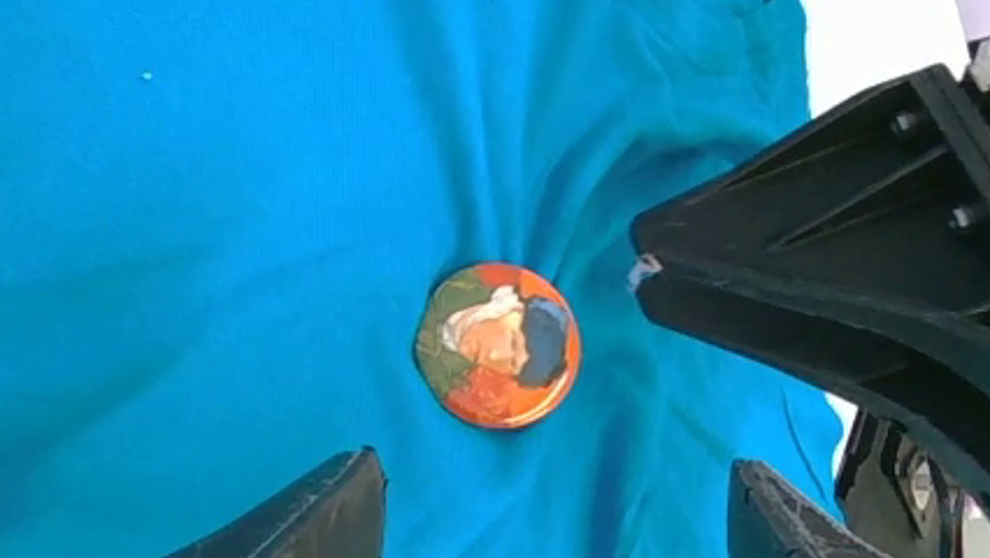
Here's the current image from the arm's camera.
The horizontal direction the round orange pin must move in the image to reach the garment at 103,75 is left.
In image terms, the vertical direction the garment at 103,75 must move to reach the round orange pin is down.
